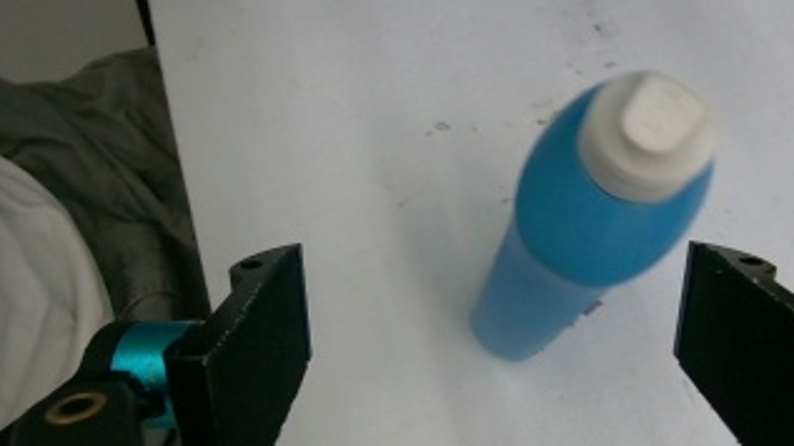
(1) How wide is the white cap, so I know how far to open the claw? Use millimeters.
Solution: 29 millimeters
